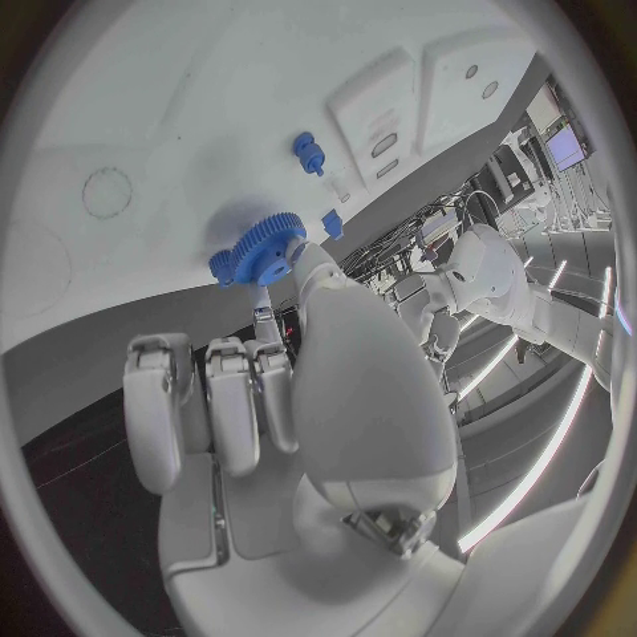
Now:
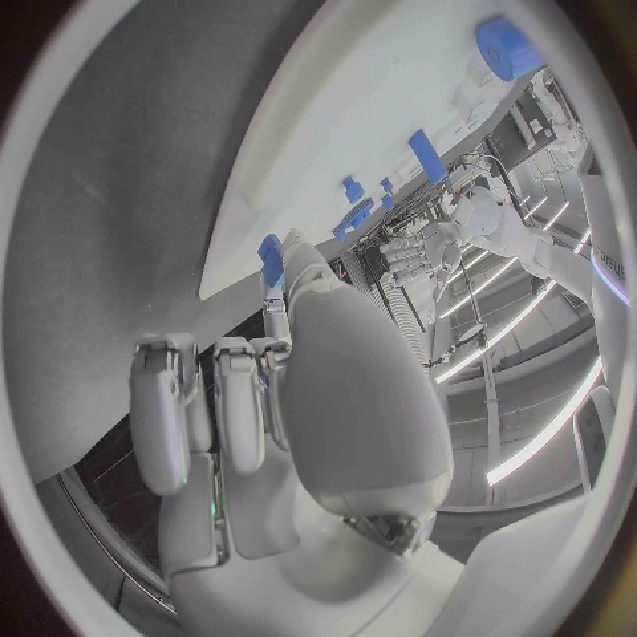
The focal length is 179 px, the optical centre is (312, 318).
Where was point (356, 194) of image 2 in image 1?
moved
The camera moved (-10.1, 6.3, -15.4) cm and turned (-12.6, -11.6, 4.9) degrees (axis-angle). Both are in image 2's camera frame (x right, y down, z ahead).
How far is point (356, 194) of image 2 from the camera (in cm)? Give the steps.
Same point in image 1: it moved, so can't triangulate
Estimated depth ≈ 11.7 cm
